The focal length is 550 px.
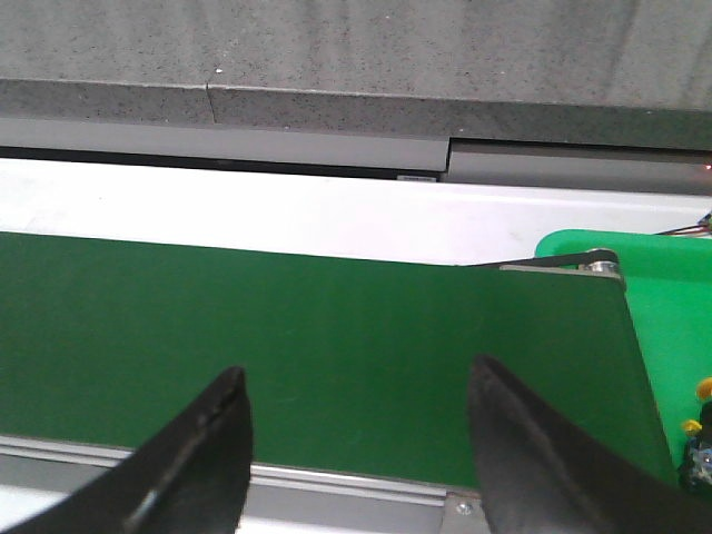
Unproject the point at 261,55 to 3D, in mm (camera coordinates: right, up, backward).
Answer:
(-87, 193, -533)

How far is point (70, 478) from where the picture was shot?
344 mm

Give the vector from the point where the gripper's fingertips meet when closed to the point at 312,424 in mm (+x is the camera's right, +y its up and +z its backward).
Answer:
(-24, -57, -172)

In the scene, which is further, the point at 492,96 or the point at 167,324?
the point at 492,96

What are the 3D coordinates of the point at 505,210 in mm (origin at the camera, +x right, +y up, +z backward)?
(142, 40, -509)

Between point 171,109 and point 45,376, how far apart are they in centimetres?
28.3

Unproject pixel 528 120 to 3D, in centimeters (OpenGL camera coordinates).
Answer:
(15.2, 11.5, -47.4)

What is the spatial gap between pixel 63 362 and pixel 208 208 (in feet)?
0.752

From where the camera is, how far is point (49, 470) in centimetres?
34.7

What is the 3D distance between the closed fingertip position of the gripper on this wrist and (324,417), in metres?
0.184

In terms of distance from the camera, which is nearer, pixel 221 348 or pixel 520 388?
pixel 520 388

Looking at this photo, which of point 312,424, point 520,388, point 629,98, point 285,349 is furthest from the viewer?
point 629,98

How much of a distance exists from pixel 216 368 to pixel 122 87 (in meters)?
0.313

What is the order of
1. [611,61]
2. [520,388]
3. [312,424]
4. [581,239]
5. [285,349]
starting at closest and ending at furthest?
[520,388]
[312,424]
[285,349]
[581,239]
[611,61]

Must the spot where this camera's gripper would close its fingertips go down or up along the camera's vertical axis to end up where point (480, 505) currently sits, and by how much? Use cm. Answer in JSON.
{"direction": "down", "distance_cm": 8.9}

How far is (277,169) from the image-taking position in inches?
22.19

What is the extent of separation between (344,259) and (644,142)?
295mm

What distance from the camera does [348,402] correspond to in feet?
0.974

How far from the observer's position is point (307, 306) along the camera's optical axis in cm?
34.4

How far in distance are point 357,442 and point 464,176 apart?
333 millimetres

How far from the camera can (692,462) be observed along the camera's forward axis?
0.313 meters

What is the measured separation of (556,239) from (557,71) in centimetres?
16.8

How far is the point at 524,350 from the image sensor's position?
31.8 cm

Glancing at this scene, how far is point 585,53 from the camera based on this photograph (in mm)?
524

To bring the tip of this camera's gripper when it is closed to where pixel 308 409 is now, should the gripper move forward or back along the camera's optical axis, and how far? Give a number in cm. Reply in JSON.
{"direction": "forward", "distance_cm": 17.8}

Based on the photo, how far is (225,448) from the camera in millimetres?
93

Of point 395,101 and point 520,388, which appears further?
point 395,101
